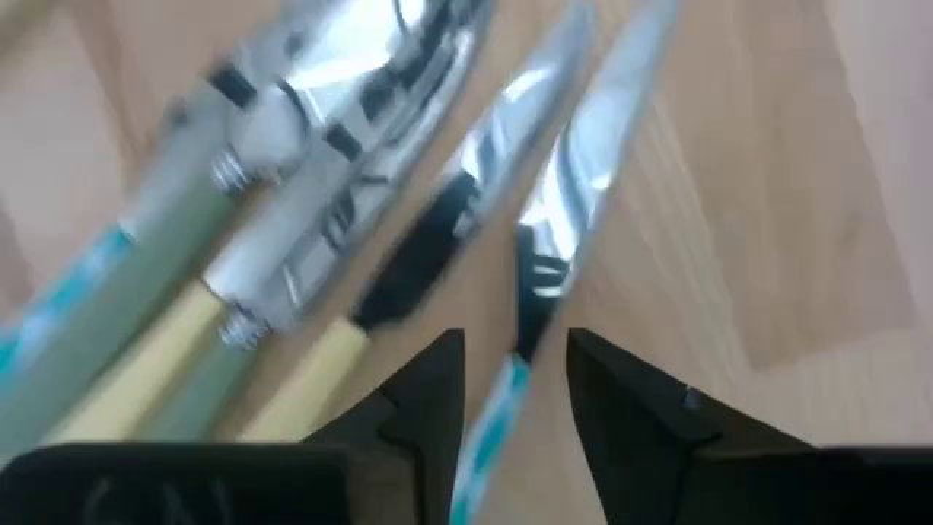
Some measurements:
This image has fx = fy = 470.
Query: If paint floods the photo upward from the bottom, does the pale green handle at x=98, y=330 stay clear of it longer than the shiny blade at x=481, y=169?
1) no
2) yes
Result: 1
Query: To keep clear of the pale green handle at x=98, y=330, which way should the gripper head, right or left, from the camera's view?
1) left
2) right
Result: 2
Query: After mirroring the image left-to-right, would the striped handle at x=490, y=430 sit to the left or right of the pale green handle at x=98, y=330?
1) left
2) right
Result: 1
